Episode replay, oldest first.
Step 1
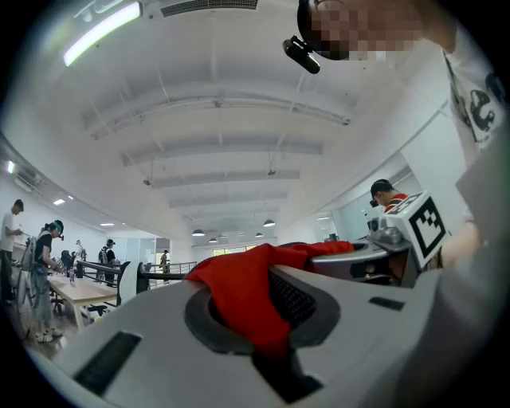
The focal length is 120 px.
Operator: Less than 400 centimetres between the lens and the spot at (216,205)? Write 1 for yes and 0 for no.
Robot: 0
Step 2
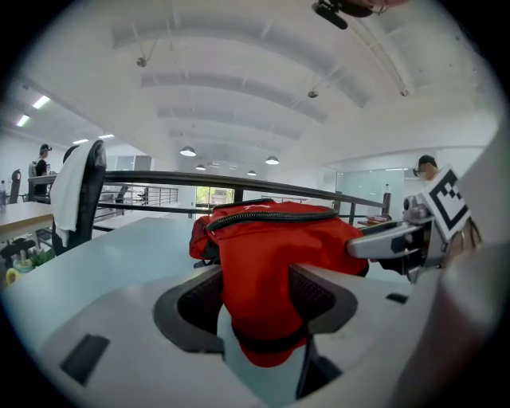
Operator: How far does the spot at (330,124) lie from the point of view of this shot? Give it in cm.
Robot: Approx. 315 centimetres.
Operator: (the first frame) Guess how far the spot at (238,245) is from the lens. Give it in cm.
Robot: Approx. 699 centimetres.
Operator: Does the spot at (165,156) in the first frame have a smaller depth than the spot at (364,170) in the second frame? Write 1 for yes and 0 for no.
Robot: 1
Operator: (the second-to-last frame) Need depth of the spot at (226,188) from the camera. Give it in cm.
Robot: Approx. 474 centimetres.
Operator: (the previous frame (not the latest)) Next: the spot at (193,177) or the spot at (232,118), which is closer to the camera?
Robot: The spot at (232,118).
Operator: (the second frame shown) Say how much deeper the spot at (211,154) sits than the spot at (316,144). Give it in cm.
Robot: Approx. 252 centimetres.
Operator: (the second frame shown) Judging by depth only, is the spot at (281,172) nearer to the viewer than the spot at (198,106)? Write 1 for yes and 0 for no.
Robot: 0
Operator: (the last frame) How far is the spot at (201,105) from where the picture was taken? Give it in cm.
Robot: Approx. 308 centimetres.
